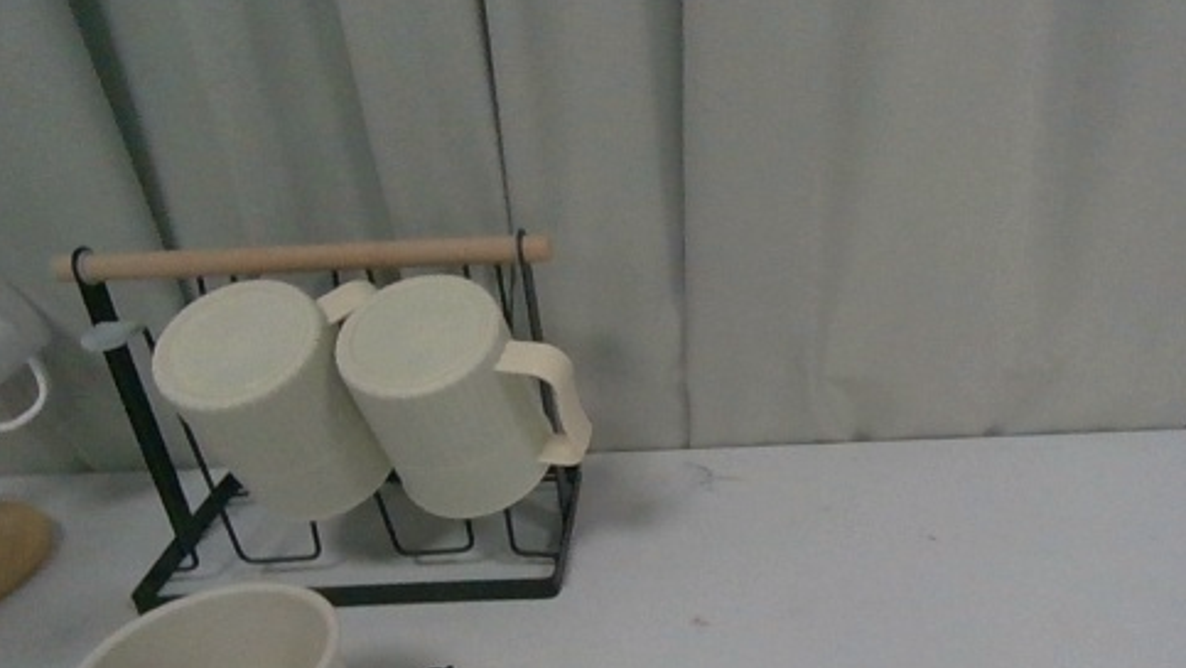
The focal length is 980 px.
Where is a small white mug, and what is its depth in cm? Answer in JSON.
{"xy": [244, 357], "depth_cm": 42.7}
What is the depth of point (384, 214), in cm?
54.3
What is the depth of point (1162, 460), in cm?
62.9
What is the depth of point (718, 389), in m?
0.627
